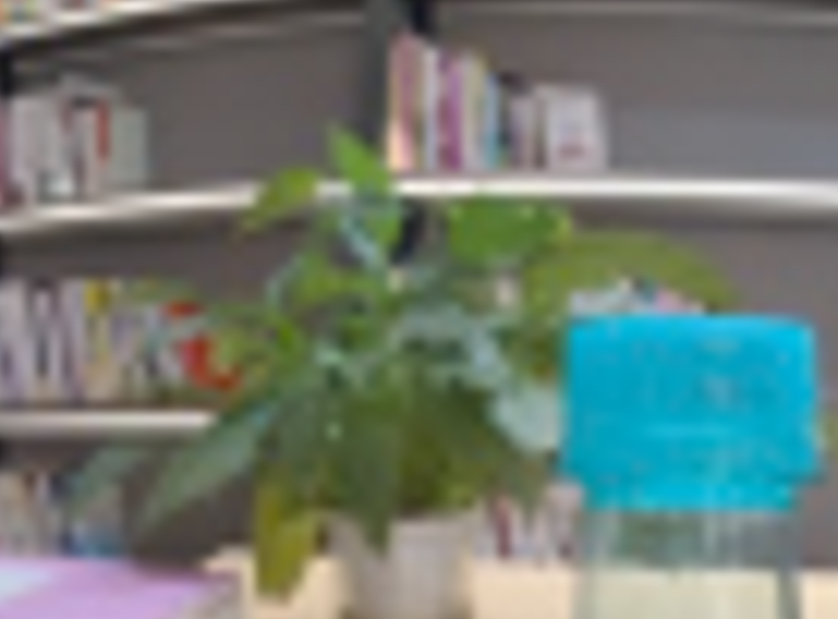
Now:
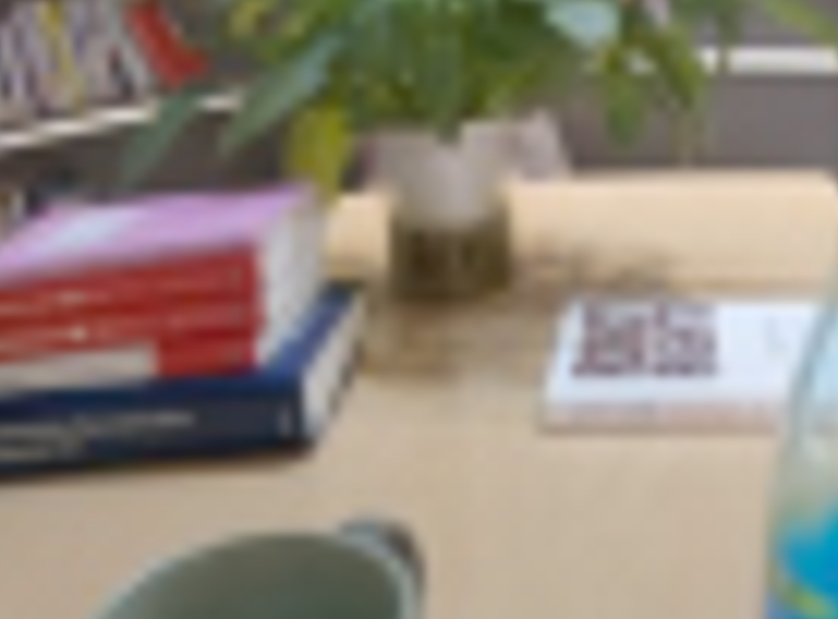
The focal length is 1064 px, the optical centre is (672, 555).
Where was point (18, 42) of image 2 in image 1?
[58, 319]
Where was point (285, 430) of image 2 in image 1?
out of view
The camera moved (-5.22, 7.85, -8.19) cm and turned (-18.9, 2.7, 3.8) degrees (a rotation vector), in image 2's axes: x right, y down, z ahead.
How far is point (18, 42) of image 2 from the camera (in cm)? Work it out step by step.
Match in image 1: (58, 319)
Lens distortion: too large to triangulate
Estimated depth ≈ 166.1 cm
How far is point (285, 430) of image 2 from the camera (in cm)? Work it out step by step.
Match in image 1: out of view, so can't triangulate
Estimated depth ≈ 53.3 cm
